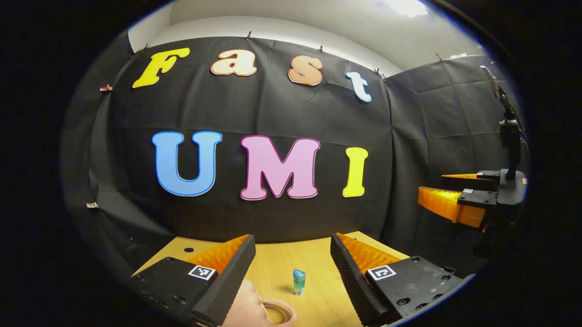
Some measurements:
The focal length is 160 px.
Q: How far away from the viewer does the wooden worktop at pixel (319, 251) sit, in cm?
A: 65.9 centimeters
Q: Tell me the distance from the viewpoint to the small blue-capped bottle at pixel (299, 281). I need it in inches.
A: 12.8 inches
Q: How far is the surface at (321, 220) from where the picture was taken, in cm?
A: 76.5 centimeters
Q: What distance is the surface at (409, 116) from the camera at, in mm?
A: 810 millimeters
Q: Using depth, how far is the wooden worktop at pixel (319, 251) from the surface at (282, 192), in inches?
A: 15.2 inches
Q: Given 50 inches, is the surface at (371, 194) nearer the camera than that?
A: yes
